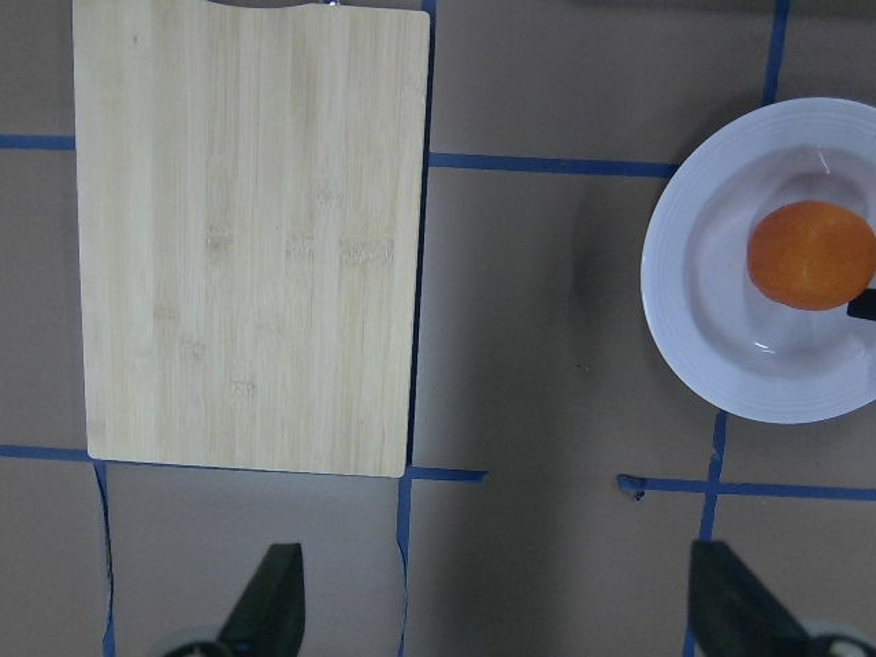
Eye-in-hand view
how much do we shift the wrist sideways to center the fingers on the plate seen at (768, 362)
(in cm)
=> In the left-right direction, the plate seen at (768, 362) is displaced from the claw by 22.3 centimeters to the right.
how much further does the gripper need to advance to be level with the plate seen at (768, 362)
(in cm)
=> The axial distance from the jaws to the plate seen at (768, 362) is 30.5 centimeters.
